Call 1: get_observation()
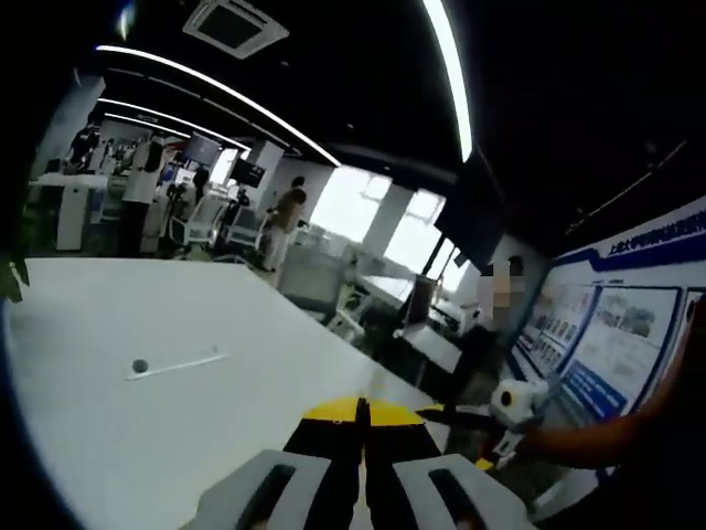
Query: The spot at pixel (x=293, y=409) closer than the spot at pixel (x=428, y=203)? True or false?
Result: True
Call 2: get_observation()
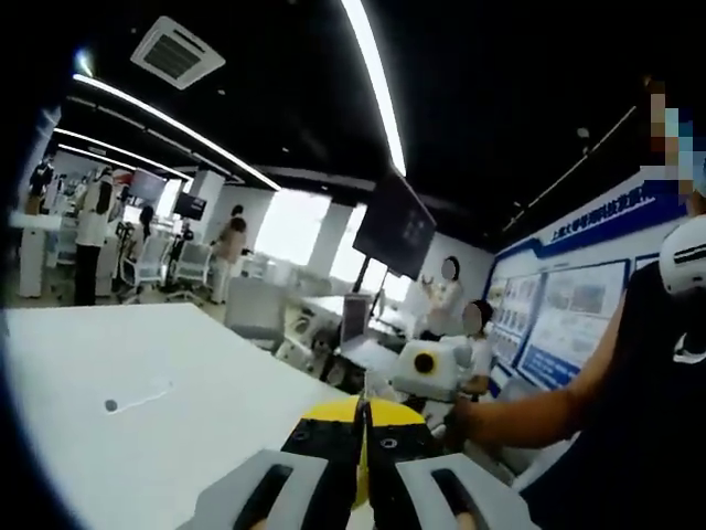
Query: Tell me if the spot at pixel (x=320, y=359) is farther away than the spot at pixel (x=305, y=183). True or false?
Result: False
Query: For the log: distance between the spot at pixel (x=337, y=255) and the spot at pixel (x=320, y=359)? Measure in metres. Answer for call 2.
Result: 3.04 m
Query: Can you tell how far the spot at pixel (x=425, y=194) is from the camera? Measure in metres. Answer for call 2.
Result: 3.65 m
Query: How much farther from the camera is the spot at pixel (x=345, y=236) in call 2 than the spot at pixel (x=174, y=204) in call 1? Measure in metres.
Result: 2.90 m
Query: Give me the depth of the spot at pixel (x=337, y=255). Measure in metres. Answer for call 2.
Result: 4.97 m
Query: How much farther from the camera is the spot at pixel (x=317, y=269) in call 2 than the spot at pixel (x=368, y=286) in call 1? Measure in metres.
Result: 2.76 m
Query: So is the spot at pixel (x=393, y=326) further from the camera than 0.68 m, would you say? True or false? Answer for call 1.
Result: True
